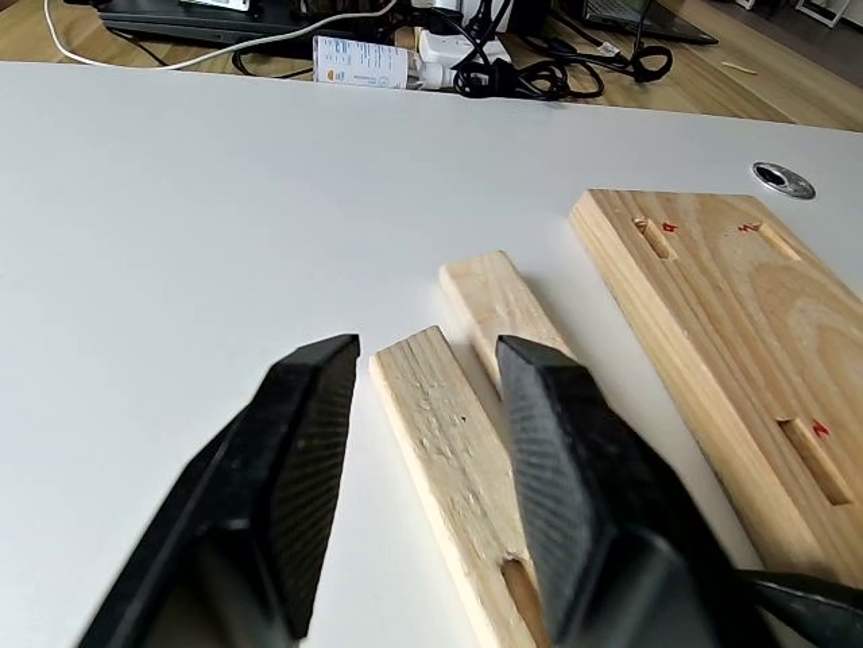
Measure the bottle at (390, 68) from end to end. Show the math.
Physical span ≈ 13.2 cm
Endpoints: (313, 57), (452, 77)
Span in pixels = √((452 - 313)² + (77 - 57)²) = 140 px
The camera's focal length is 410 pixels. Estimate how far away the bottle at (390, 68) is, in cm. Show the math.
Distance from the camera = focal length × physical span / span in pixels = 410 × 13.2 / 140 = 38.7 cm
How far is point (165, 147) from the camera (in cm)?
29.0
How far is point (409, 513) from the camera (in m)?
0.162
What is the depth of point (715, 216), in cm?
28.2
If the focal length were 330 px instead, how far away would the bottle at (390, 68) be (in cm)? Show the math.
Distance from the camera = focal length × physical span / span in pixels = 330 × 13.2 / 140 = 31.1 cm
